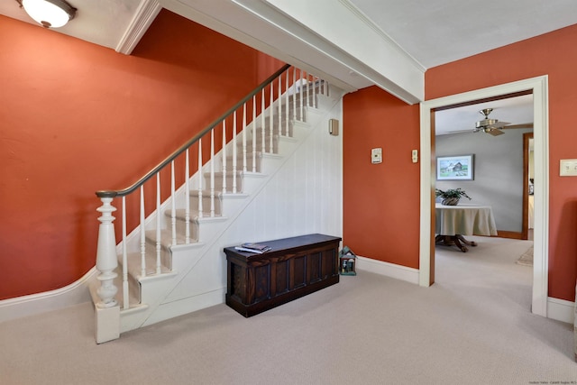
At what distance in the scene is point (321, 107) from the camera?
345 centimetres

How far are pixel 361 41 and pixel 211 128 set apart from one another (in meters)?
1.42

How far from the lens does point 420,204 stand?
298cm

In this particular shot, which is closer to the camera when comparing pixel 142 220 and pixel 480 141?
pixel 142 220

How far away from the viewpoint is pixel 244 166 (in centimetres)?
271

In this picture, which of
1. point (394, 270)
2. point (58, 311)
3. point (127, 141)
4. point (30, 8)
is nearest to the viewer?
point (30, 8)

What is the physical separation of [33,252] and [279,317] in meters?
2.13

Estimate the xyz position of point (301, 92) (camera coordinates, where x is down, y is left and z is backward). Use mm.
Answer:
(-1180, -154, -3219)

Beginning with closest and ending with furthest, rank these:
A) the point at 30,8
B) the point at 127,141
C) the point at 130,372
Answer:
the point at 130,372 < the point at 30,8 < the point at 127,141

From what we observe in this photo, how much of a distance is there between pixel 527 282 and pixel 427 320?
1758mm

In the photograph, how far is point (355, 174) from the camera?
3.61 m

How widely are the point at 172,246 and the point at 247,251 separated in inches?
23.8

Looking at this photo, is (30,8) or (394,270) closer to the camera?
(30,8)

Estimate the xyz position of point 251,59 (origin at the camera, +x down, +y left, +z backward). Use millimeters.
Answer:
(-1789, 493, -3686)

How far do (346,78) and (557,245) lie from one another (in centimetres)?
240

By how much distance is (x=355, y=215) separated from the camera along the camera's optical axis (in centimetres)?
363

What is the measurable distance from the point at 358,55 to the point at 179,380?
7.89 feet

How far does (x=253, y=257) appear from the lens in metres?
2.25

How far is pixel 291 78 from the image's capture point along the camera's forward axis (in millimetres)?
3922

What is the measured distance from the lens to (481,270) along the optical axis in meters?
3.49

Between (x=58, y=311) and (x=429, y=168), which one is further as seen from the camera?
(x=429, y=168)

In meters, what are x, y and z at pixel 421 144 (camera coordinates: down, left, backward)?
(-0.52, -1.44, -2.96)

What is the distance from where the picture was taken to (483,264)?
12.4 ft
